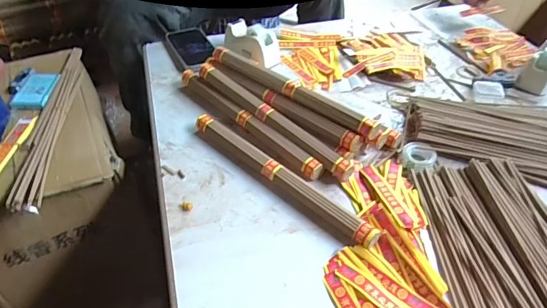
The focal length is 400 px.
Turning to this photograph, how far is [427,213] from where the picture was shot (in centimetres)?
49.7

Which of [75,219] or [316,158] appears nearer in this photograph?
[316,158]

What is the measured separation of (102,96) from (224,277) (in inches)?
40.06

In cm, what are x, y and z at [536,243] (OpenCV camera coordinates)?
(29.6, 10.0, 44.8)

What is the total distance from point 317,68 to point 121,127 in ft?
2.52

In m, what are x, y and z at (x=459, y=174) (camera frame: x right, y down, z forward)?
(0.249, 0.027, 0.533)

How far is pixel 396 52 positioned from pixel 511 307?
506 mm

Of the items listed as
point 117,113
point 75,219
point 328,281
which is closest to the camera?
point 328,281

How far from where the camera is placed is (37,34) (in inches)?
45.11

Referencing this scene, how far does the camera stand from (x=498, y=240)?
1.506 ft

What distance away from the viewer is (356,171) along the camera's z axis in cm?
55.9

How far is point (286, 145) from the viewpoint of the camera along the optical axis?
1.894 feet

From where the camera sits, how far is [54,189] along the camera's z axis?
581mm

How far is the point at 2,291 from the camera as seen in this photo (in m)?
0.65

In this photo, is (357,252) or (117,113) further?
(117,113)

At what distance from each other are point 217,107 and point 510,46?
619 mm

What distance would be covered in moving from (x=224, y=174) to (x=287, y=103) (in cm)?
14.8

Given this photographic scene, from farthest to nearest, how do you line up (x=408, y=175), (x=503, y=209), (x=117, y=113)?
(x=117, y=113) → (x=408, y=175) → (x=503, y=209)

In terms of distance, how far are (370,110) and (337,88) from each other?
0.08 metres

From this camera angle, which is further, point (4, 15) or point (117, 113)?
point (117, 113)

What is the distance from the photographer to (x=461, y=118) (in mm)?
606

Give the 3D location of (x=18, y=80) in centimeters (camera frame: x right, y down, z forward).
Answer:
(-47.6, -13.7, 74.6)

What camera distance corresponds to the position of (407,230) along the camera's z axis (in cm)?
47.5
